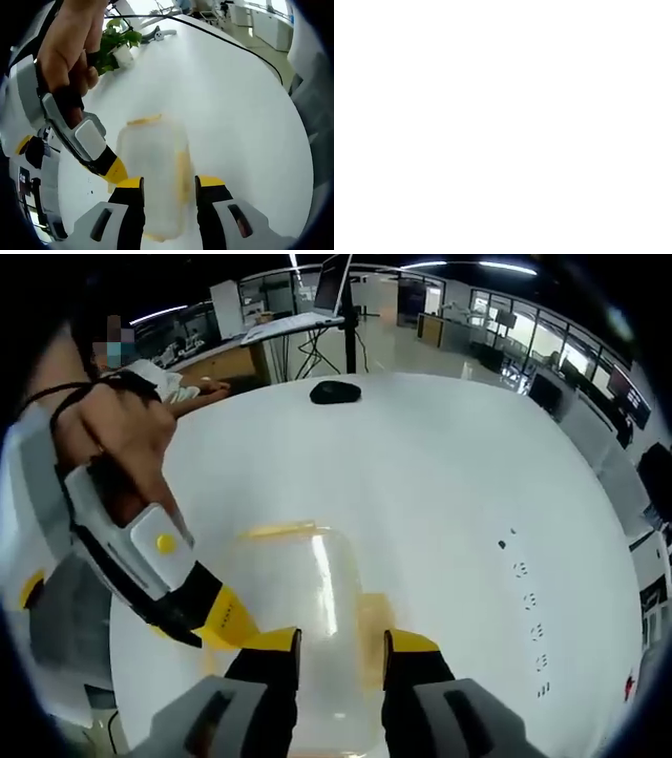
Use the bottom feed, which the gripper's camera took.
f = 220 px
Input: Along the viewing direction, how far away is point (476, 589)?
Output: 19.8 centimeters
Input: what depth is point (376, 357) at
Output: 221.9 centimeters
Input: depth of the black computer mouse at (336, 390)
Output: 37.7 centimeters
Input: How do point (489, 576) and point (486, 362) compare, which is closer to the camera?
Output: point (489, 576)
